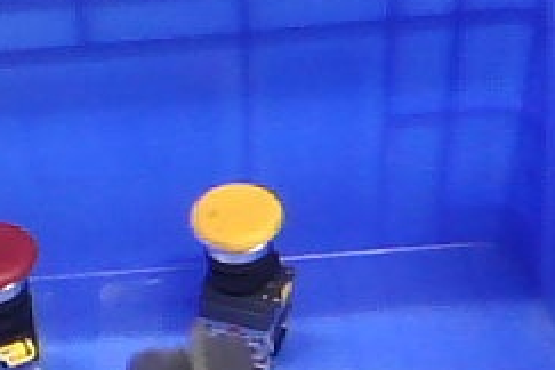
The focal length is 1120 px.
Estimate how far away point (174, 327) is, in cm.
51.0
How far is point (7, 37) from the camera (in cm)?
47.3
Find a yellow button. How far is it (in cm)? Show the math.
Pixel: (238, 215)
Edges: (190, 218), (282, 218)
Size in pixels = 282 - 190 = 92 px
Physical size ≈ 3.7 cm
Distance = focal length * physical size / size in pixels = 1120 * 3.7 / 92 = 45.0 cm
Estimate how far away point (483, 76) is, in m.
0.49
